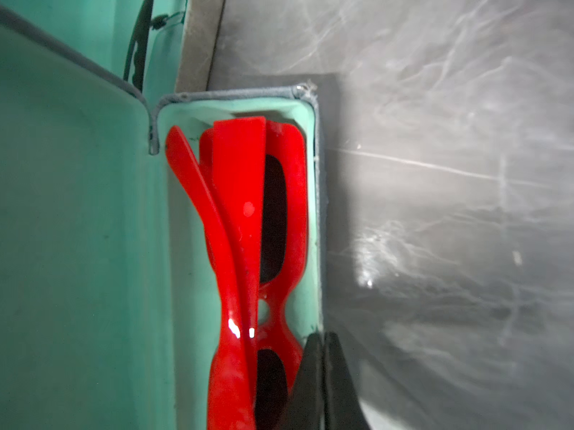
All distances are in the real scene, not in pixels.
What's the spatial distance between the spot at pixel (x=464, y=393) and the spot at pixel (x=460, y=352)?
1.4 centimetres
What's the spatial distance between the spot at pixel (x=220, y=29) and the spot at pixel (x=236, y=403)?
15.9 centimetres
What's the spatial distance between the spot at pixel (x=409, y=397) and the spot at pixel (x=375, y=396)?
1.4 centimetres
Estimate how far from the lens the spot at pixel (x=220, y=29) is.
13.1 centimetres
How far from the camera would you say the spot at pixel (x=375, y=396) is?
9.8 centimetres
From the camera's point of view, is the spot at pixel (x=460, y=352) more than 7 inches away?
no
